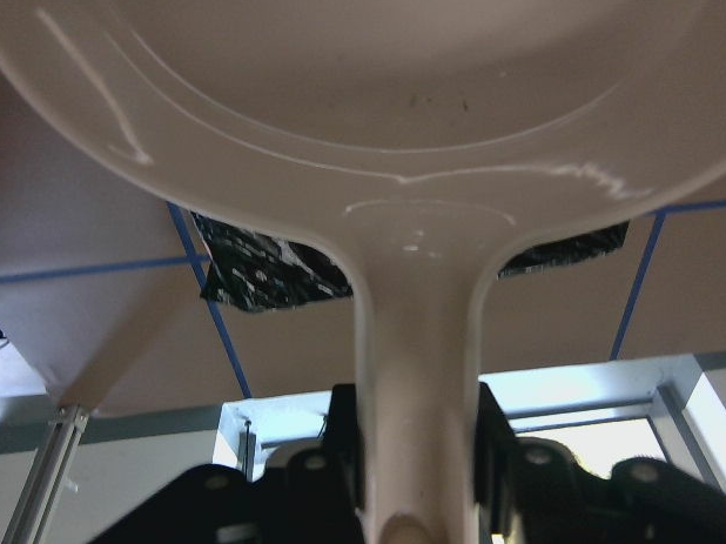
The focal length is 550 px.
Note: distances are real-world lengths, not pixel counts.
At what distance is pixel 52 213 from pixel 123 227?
63mm

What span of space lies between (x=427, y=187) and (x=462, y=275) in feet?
0.114

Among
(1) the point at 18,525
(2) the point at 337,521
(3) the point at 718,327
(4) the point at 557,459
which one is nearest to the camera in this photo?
(2) the point at 337,521

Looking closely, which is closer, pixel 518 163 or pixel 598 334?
pixel 518 163

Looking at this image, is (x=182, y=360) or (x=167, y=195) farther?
(x=182, y=360)

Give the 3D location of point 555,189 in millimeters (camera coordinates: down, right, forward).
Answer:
(-23, 53, 151)

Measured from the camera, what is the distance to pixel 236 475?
0.105m

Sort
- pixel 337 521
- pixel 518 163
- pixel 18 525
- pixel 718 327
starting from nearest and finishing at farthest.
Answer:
pixel 337 521 → pixel 518 163 → pixel 18 525 → pixel 718 327

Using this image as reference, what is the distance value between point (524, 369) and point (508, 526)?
24.92 inches

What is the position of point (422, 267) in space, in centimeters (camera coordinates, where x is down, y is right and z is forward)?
(-0.1, 1.5, 13.9)

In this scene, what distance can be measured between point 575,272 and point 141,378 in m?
0.523

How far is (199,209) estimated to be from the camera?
0.439ft

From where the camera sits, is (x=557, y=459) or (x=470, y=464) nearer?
(x=557, y=459)

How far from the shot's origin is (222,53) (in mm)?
169

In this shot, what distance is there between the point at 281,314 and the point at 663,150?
50.6 centimetres

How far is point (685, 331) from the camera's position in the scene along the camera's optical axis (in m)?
0.682

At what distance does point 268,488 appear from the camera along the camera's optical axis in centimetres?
10.7

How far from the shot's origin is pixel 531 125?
0.572ft

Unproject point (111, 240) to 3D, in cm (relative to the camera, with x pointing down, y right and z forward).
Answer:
(-3.1, -24.3, 53.4)

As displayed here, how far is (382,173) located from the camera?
16.6cm

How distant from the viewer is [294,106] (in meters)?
0.174

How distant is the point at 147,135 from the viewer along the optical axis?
0.475 ft

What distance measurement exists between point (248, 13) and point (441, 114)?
0.066m
